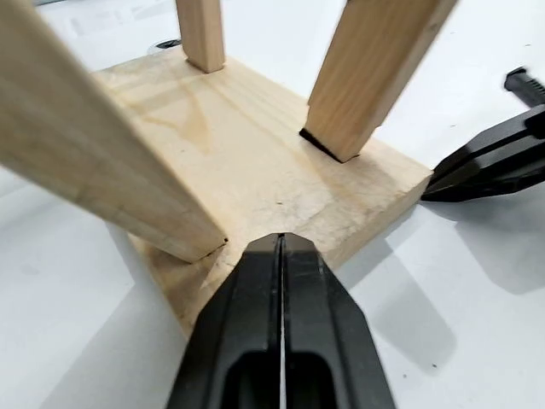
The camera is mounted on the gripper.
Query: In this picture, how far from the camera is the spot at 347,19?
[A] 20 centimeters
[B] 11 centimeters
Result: B
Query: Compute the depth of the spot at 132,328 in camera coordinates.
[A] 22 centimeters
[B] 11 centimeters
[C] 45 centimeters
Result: B
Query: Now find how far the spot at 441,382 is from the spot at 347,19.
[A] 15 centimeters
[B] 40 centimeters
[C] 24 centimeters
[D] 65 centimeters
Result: A
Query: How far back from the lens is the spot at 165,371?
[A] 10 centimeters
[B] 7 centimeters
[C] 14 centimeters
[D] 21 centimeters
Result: A
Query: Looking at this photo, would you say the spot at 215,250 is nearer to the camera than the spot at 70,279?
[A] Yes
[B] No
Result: A
